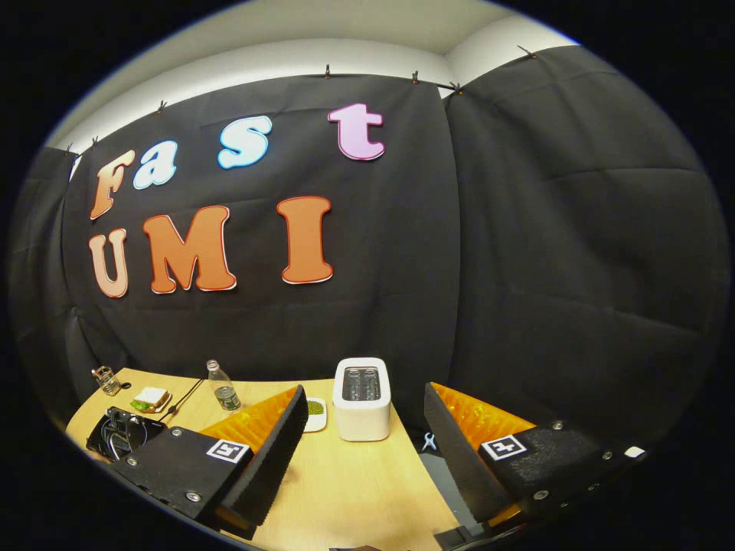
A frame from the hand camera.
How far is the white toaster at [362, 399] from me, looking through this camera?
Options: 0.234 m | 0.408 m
0.408 m
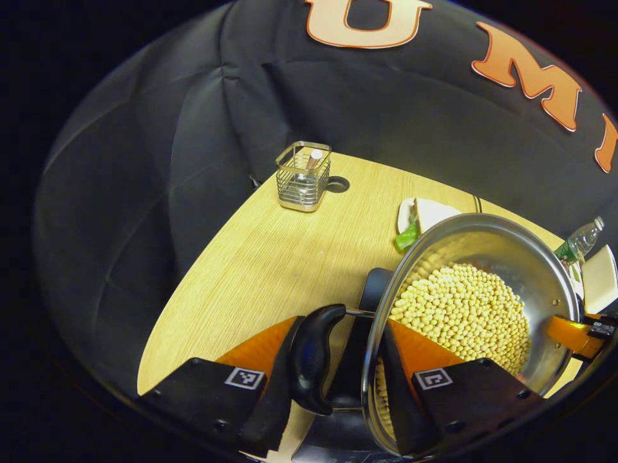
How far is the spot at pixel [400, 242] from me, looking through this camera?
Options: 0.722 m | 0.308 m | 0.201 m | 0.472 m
0.308 m
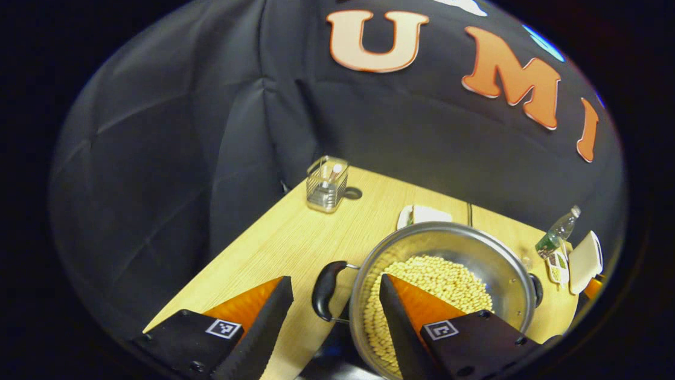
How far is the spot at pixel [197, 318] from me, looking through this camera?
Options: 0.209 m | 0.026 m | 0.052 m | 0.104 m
0.052 m
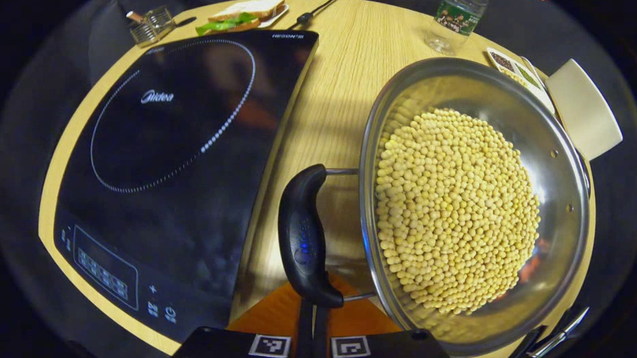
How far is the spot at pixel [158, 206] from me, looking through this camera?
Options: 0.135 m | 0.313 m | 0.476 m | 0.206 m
0.135 m
